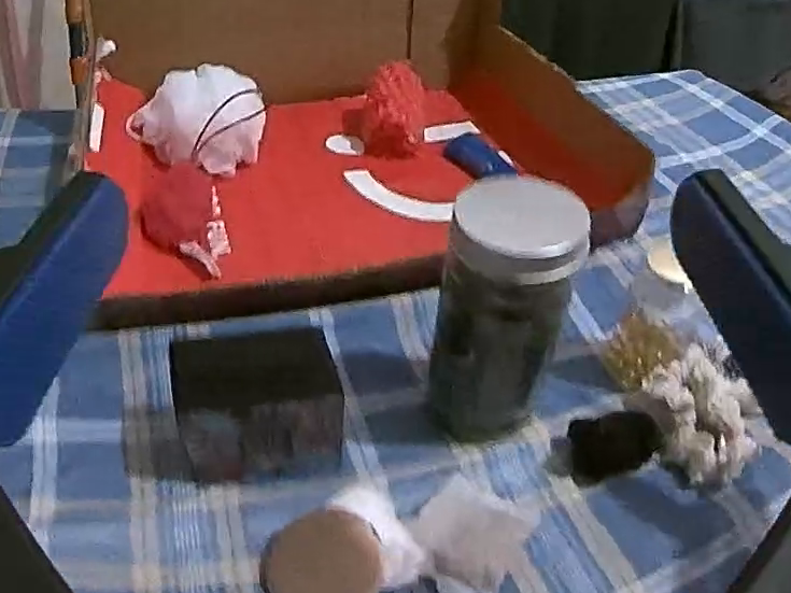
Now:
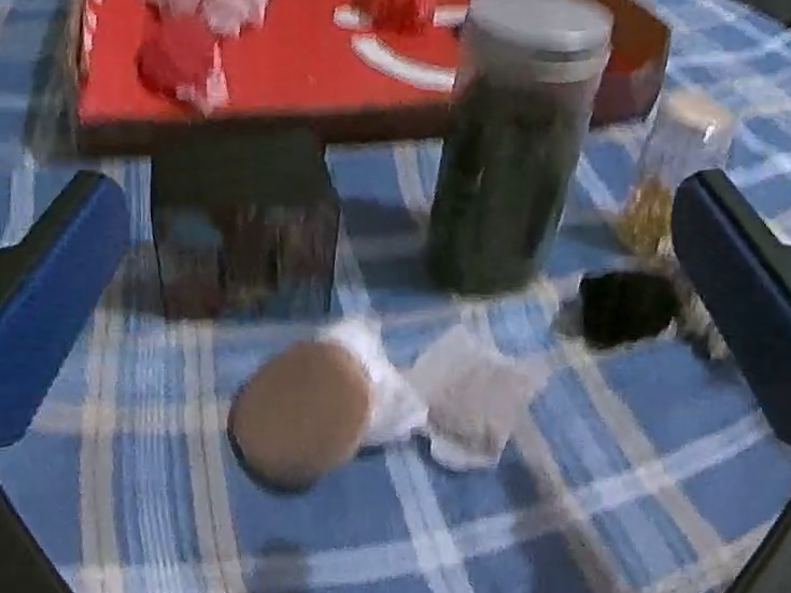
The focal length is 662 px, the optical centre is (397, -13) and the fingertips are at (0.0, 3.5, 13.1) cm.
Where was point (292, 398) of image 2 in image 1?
[314, 559]
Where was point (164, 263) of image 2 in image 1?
[188, 439]
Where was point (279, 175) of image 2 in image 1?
[288, 378]
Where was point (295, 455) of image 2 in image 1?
out of view
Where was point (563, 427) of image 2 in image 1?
[554, 559]
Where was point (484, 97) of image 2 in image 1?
[472, 292]
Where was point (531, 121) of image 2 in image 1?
[516, 312]
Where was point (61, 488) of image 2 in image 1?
out of view
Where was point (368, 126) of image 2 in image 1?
[367, 284]
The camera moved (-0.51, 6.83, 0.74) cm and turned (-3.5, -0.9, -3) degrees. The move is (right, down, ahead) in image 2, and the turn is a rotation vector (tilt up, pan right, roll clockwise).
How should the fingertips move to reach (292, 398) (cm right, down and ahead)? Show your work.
Match in image 1: (314, 559)
Lens distortion: too large to triangulate
Depth by eye ≈ 17.9 cm
Right of the camera ≈ -3.3 cm
Down from the camera ≈ 13.1 cm
Offset = (right, down, depth) - fingertips = (-3.3, 13.1, 17.9) - (0.0, 3.5, 13.1) = (-3.3, 9.6, 4.8) cm
Between the fingers? no
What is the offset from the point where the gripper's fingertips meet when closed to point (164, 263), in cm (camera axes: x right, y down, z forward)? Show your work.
Match in image 1: (188, 439)
Lens distortion: too large to triangulate
Depth by eye ≈ 21.6 cm
Right of the camera ≈ -8.5 cm
Down from the camera ≈ 10.1 cm
Offset = (right, down, depth) - fingertips = (-8.5, 10.1, 21.6) - (0.0, 3.5, 13.1) = (-8.5, 6.6, 8.5) cm
Between the fingers? no
